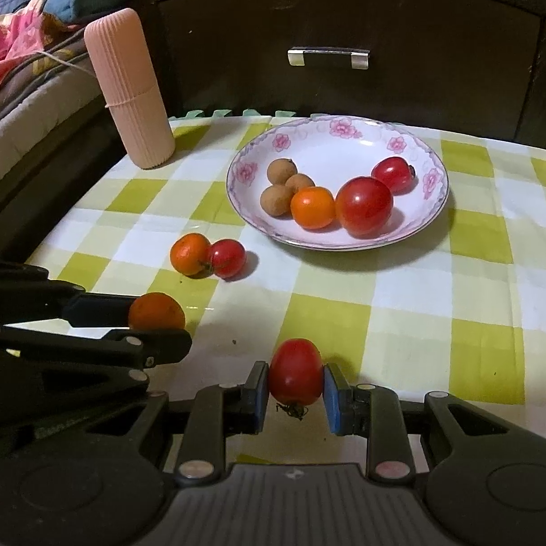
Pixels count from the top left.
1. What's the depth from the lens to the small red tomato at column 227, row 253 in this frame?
229 millimetres
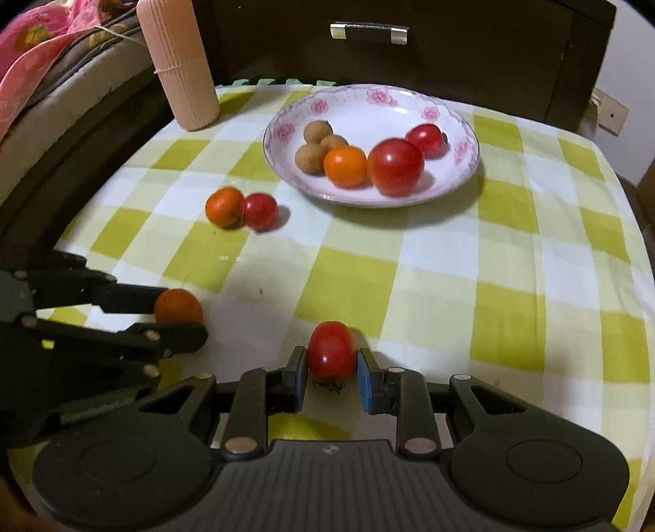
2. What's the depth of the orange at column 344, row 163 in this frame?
212 millimetres
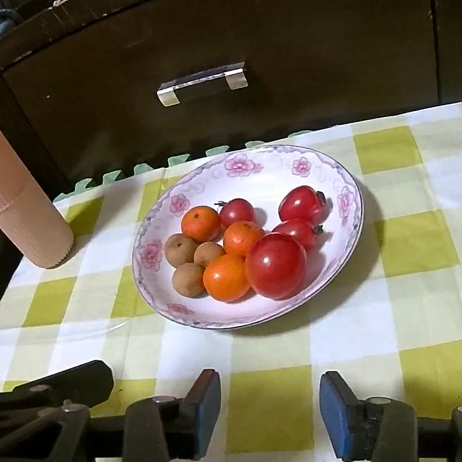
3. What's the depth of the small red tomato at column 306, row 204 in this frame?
301 millimetres
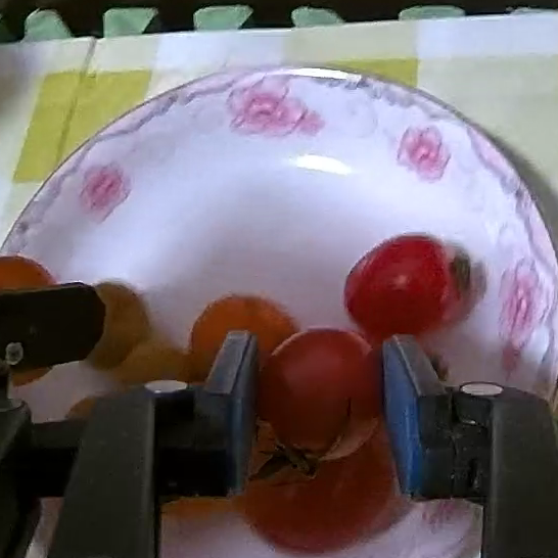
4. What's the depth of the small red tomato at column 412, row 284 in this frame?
212 millimetres
